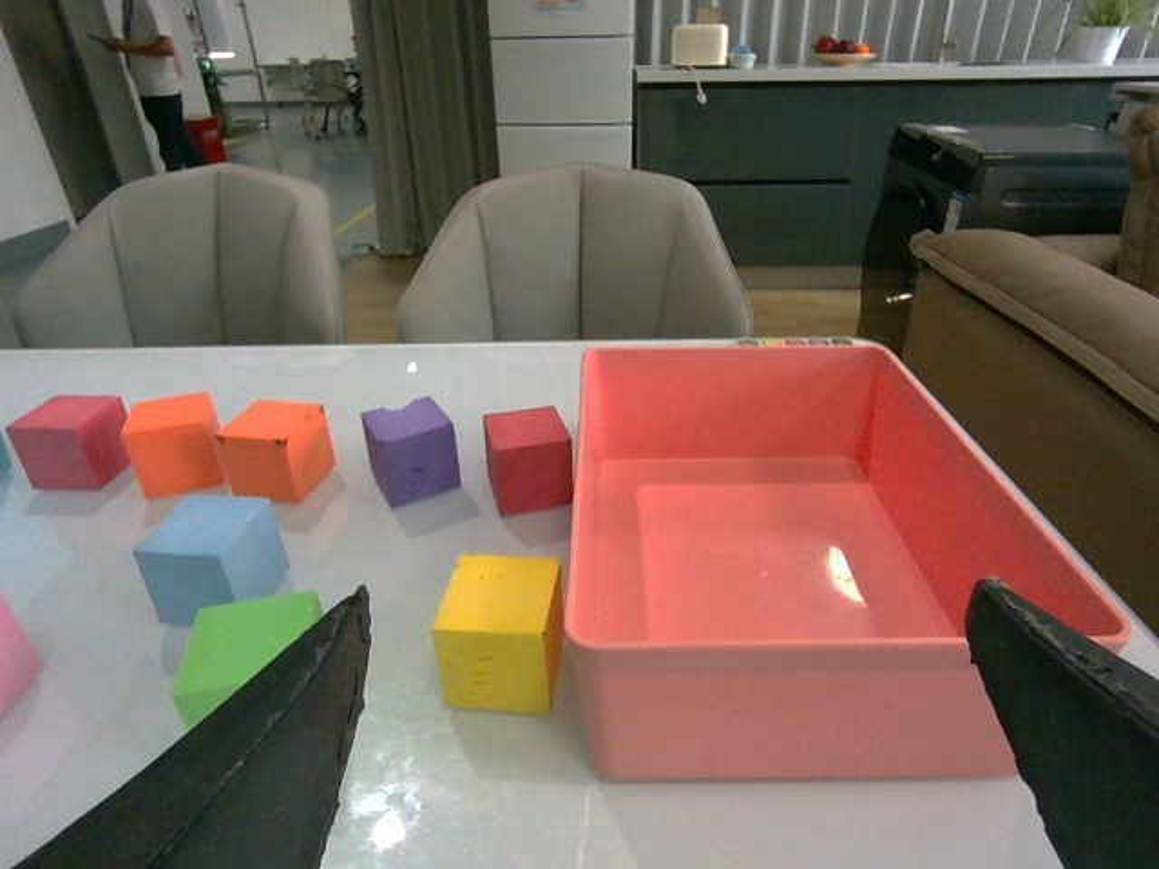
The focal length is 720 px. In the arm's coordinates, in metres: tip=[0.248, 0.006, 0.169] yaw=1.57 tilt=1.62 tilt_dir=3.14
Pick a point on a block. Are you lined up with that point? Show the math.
Block: at (500, 611)
Going straight down, the gripper lands: below the image
Error right in the image ≈ -0.057 m
Error up in the image ≈ 0.223 m
Image right, in the arm's axes = (cos(yaw), sin(yaw)) = (cos(1.57), sin(1.57)) = (0.001, 1.000)
Image up, in the arm's axes = (-sin(yaw), cos(yaw)) = (-1.000, 0.001)
Move = error right × image right + error up × image up = -0.057 × (0.001, 1.000) + 0.223 × (-1.000, 0.001) = (-0.223, -0.057) m
Target = tip + move = (0.248, 0.006) + (-0.223, -0.057) = (0.025, -0.051) m
Length of the move = √((-0.223)² + (-0.057)²) = 0.230 m
Lined up (within 0.02 m)? 0.230 ≥ 0.02, so no
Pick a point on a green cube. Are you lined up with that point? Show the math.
Green cube: at (236, 638)
Going straight down, the gripper lands: below the image
Error right in the image ≈ -0.191 m
Error up in the image ≈ 0.200 m
Image right, in the arm's axes = (cos(yaw), sin(yaw)) = (cos(1.57), sin(1.57)) = (0.001, 1.000)
Image up, in the arm's axes = (-sin(yaw), cos(yaw)) = (-1.000, 0.001)
Move = error right × image right + error up × image up = -0.191 × (0.001, 1.000) + 0.200 × (-1.000, 0.001) = (-0.200, -0.191) m
Target = tip + move = (0.248, 0.006) + (-0.200, -0.191) = (0.048, -0.185) m
Length of the move = √((-0.200)² + (-0.191)²) = 0.277 m
Lined up (within 0.02 m)? 0.277 ≥ 0.02, so no
